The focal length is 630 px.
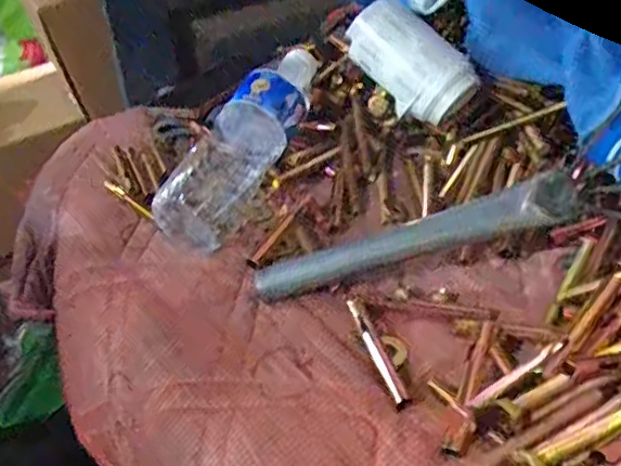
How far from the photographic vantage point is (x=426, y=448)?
34.5cm

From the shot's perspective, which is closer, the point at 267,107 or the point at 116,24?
the point at 267,107

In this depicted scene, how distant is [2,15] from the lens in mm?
1637

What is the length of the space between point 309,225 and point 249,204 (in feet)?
0.169

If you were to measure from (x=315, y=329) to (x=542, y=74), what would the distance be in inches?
11.61

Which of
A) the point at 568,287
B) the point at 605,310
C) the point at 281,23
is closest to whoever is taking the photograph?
the point at 605,310

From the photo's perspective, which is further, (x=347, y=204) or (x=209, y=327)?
(x=347, y=204)

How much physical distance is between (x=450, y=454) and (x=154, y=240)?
0.275 meters

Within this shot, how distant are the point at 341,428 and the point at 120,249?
23.4 cm

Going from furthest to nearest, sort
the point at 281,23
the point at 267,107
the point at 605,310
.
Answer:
1. the point at 281,23
2. the point at 267,107
3. the point at 605,310

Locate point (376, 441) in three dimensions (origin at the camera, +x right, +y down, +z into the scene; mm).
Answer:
(36, 114, 349)

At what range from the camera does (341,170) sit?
55.5 cm

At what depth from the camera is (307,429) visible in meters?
0.353

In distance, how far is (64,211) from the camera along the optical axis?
528 millimetres

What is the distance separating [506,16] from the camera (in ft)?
1.807

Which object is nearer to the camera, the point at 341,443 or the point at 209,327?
the point at 341,443

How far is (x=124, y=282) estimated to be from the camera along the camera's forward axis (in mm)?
458

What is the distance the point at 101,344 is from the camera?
44.1 centimetres

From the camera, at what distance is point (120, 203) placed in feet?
1.749

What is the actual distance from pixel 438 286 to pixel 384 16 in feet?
0.753

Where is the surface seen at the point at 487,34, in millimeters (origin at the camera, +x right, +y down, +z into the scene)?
(153, -173, 562)

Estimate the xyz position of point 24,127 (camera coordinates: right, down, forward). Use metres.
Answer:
(-0.399, -0.147, 0.859)

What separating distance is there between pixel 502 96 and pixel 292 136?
0.187m
